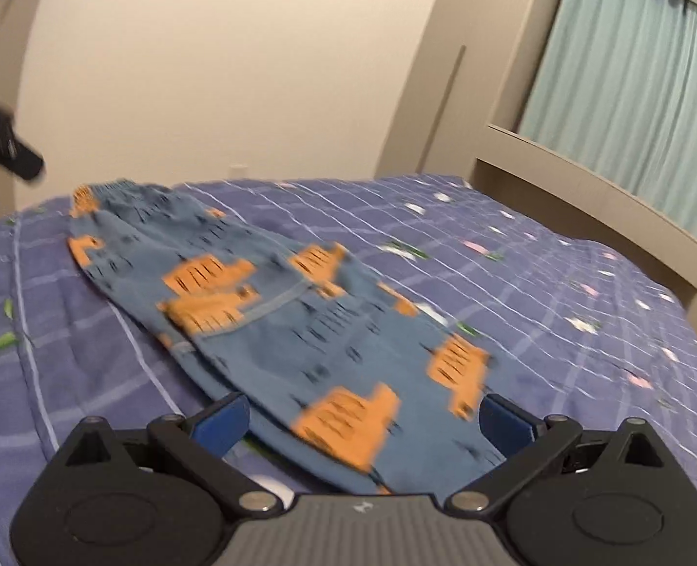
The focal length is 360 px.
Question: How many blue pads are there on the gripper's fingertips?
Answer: There are two blue pads, one on each finger.

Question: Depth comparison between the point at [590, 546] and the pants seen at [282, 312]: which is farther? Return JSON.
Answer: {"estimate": "pants seen at [282, 312]"}

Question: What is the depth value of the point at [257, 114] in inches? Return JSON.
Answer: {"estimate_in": 51.7}

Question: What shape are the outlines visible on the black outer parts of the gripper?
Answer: They are rounded, like circles or ovals.

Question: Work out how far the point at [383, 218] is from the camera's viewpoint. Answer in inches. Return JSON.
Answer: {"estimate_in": 22.9}

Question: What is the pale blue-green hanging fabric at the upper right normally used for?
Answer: It is a curtain, normally used to cover a window and block light or give privacy.

